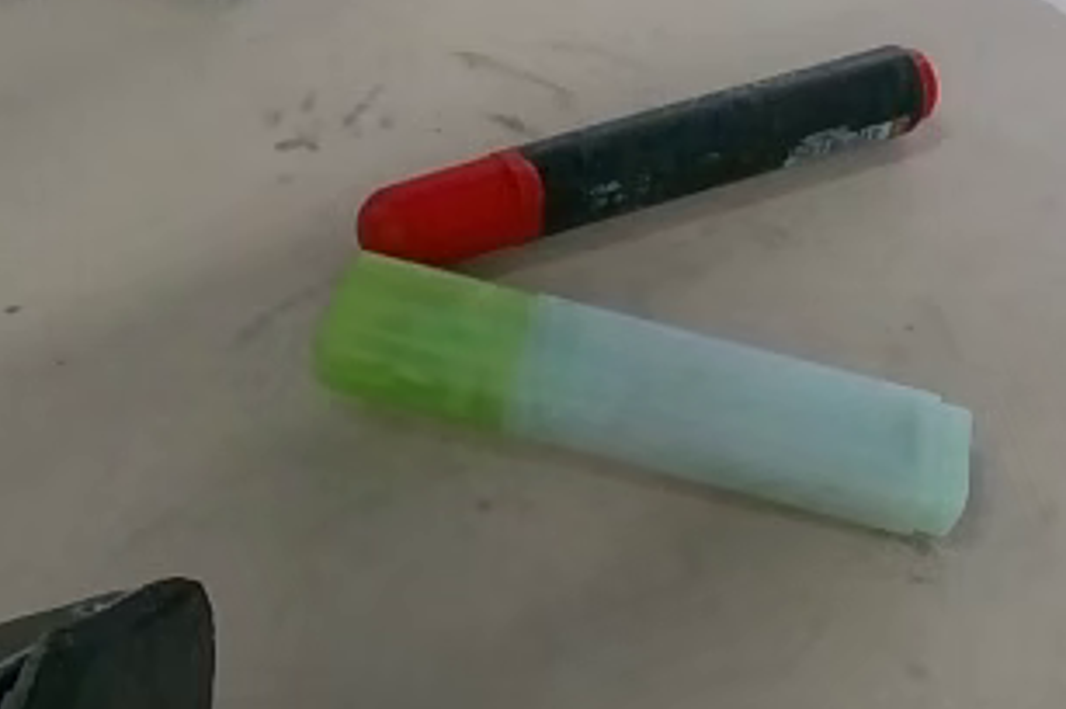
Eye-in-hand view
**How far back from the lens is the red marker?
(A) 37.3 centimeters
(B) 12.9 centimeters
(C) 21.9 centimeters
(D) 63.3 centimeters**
C

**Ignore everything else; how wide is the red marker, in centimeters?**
1.5 centimeters.

